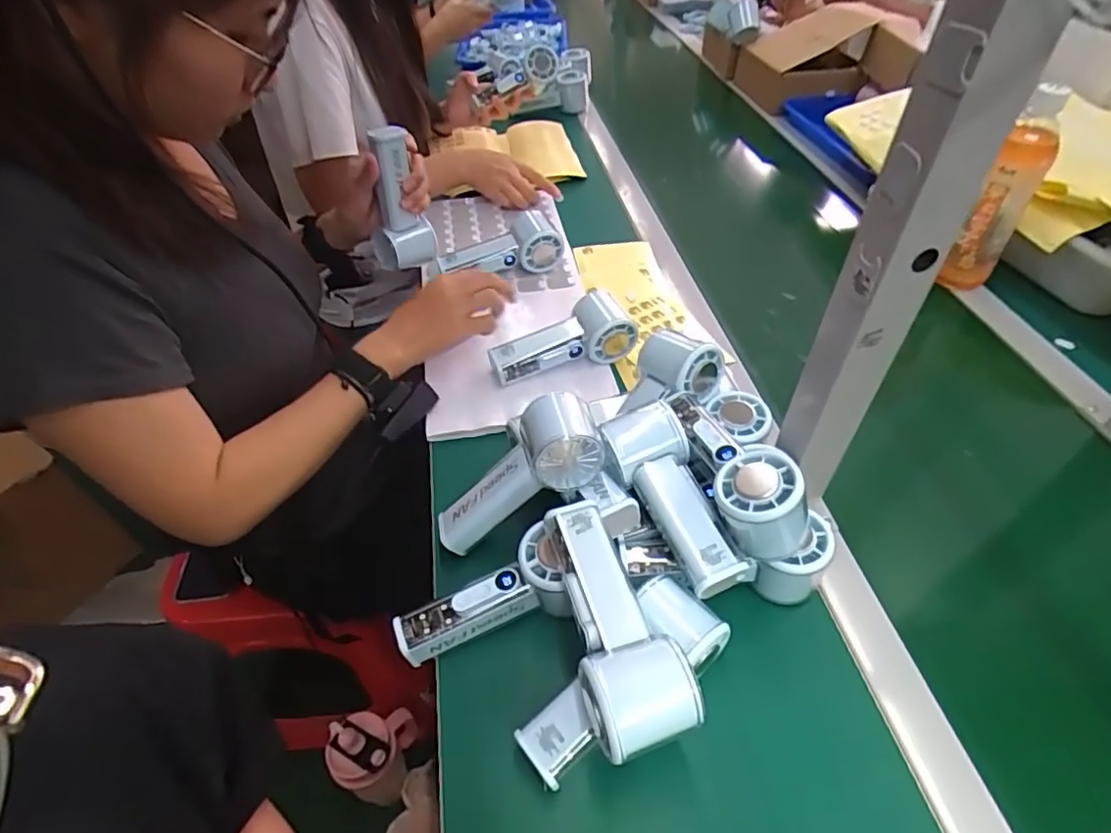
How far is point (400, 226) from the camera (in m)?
0.647
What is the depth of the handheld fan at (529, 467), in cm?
46.6
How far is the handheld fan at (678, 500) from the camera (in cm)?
44.9
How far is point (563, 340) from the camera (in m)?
0.590
